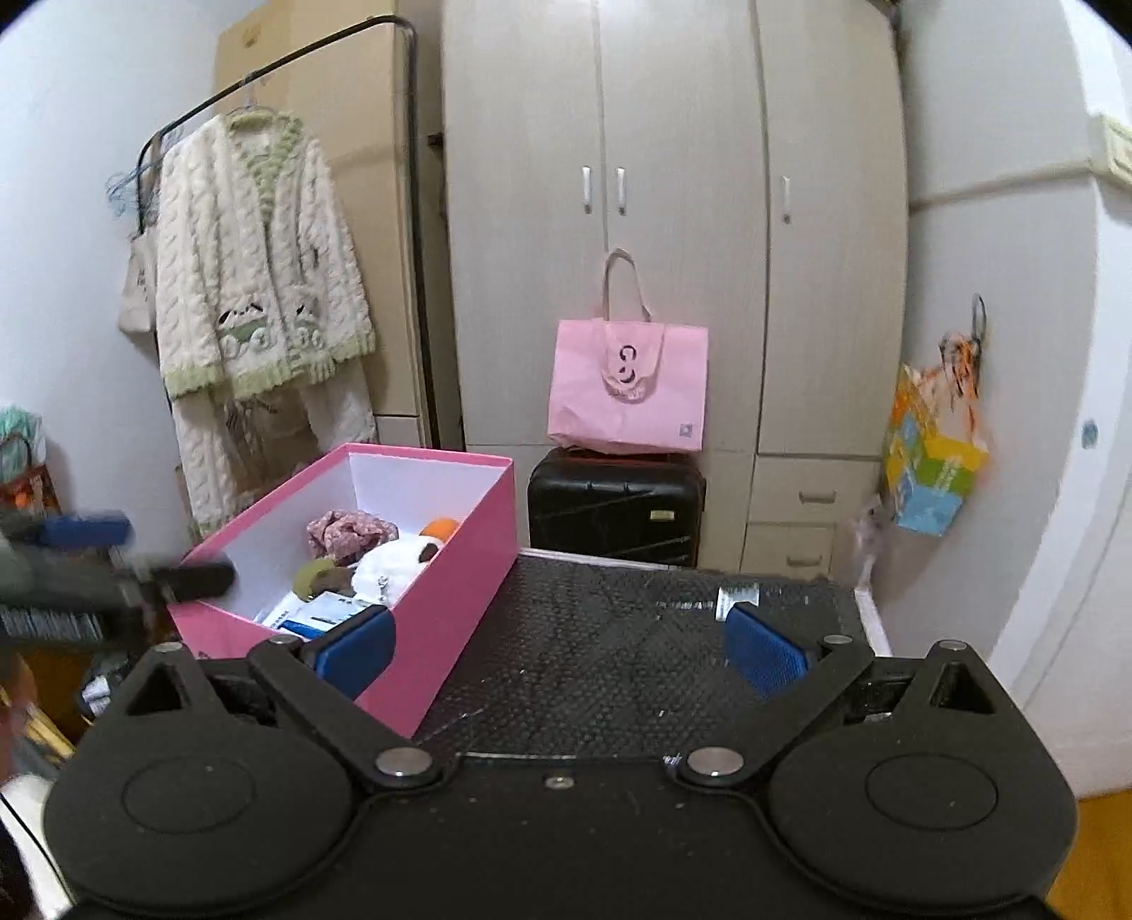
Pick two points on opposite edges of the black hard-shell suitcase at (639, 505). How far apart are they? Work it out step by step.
Physical span ≈ 34.8 cm
Edge pixels: (528, 495), (702, 512)
Span in the image = sqrt((702 - 528)^2 + (512 - 495)^2) = 175 px
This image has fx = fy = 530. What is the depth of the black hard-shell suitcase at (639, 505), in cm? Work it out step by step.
Distance from the camera = focal length * physical span / span in the image = 530 * 34.8 / 175 = 105.4 cm
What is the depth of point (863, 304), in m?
0.977
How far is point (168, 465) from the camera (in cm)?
132.4
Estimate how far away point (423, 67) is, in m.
1.057
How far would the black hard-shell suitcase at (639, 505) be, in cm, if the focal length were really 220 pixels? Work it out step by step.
Distance from the camera = focal length * physical span / span in the image = 220 * 34.8 / 175 = 43.7 cm
